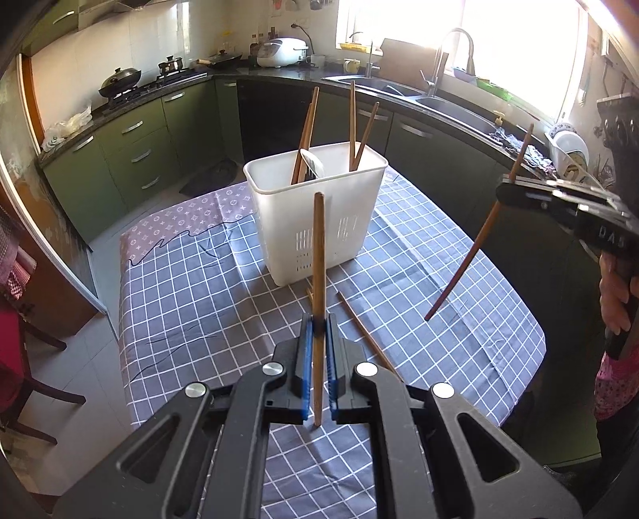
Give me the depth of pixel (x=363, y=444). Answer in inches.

8.2

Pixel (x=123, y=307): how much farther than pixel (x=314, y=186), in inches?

2.8

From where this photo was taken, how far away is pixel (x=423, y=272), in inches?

13.9

